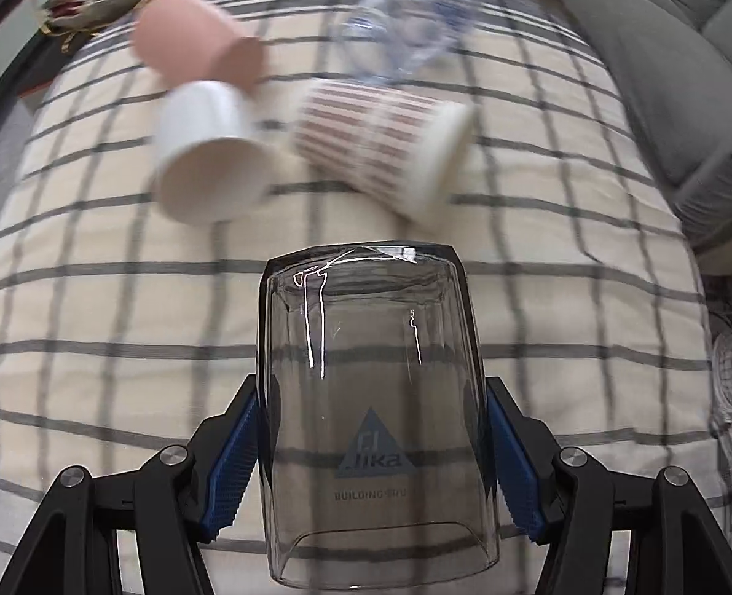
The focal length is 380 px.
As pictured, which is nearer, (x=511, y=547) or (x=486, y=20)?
(x=511, y=547)

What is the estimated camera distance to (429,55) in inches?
9.01

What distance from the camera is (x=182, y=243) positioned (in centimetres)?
20.3

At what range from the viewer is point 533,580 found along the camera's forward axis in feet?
0.491

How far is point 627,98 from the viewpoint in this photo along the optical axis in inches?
21.63

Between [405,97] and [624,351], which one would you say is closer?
[405,97]

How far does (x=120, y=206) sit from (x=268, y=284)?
7.28 inches

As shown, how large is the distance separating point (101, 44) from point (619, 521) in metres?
0.533

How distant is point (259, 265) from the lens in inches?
7.91

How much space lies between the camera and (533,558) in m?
0.155

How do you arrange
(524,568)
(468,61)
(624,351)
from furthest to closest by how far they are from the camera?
(468,61) → (624,351) → (524,568)

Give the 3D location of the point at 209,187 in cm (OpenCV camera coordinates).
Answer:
(-8.4, -5.8, 18.3)

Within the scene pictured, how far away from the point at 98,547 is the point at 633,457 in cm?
25.3

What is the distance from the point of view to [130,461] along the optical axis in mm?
162

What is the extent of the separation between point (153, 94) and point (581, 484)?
13.80 inches

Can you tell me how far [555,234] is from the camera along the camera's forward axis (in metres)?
0.214

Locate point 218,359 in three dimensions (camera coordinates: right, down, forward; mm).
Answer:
(-76, 33, 184)

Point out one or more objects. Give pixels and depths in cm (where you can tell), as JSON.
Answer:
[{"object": "checked tabletop", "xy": [70, 361], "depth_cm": 17.6}, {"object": "clear glass cup", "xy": [375, 417]}]
